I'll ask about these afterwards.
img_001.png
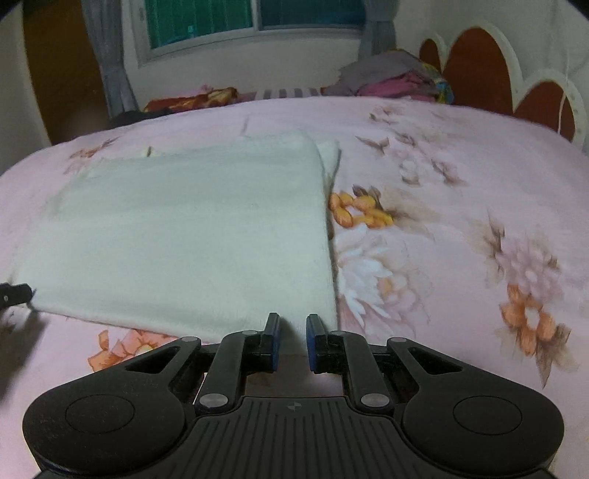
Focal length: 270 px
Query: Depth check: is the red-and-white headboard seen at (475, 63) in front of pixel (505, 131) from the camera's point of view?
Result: no
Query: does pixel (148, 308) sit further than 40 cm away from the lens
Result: no
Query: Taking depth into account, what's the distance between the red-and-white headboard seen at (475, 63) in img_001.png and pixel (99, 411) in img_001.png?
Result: The actual distance between the red-and-white headboard seen at (475, 63) in img_001.png and pixel (99, 411) in img_001.png is close to 156.9 cm.
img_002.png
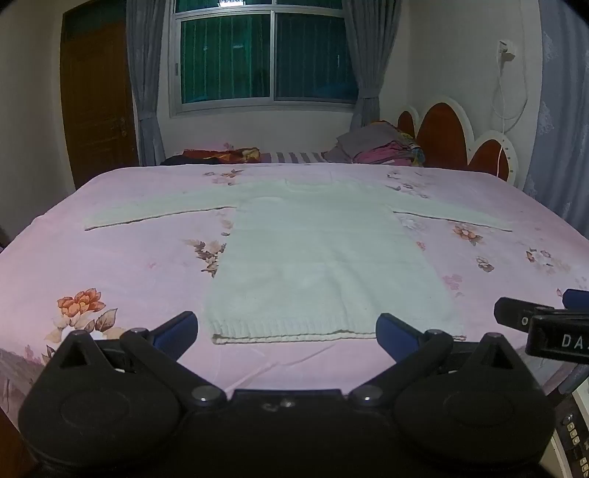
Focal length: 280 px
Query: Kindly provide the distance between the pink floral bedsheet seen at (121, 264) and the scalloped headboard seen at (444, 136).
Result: Measured in 3D, the distance from the pink floral bedsheet seen at (121, 264) to the scalloped headboard seen at (444, 136) is 190.2 cm.
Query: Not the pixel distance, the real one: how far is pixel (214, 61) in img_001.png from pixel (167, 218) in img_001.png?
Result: A straight line from pixel (214, 61) in img_001.png to pixel (167, 218) in img_001.png would be 185.0 cm long.
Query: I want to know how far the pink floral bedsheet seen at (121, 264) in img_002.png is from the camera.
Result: The camera sees the pink floral bedsheet seen at (121, 264) in img_002.png at a depth of 41.4 cm.
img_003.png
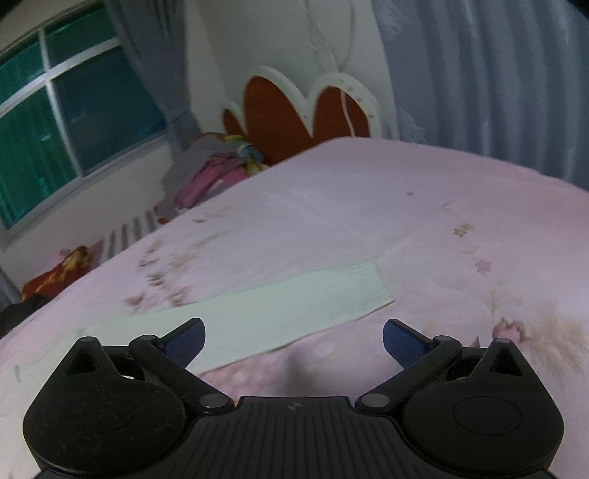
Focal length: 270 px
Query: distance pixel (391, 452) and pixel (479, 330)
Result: Pixel (391, 452) and pixel (479, 330) are 21.0 cm apart.
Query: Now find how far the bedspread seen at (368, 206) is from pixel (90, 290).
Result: The estimated distance from the bedspread seen at (368, 206) to pixel (90, 290) is 55.9 cm.
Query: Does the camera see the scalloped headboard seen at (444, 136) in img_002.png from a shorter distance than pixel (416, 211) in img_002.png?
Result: no
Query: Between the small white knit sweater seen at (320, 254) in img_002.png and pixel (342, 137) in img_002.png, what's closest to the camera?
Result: The small white knit sweater seen at (320, 254) in img_002.png and pixel (342, 137) in img_002.png differ in depth, and the closer of them is the small white knit sweater seen at (320, 254) in img_002.png.
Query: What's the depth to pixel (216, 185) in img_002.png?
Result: The estimated depth of pixel (216, 185) in img_002.png from the camera is 74.2 cm.
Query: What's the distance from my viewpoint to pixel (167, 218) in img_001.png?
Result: From the lens, pixel (167, 218) in img_001.png is about 23.7 cm away.
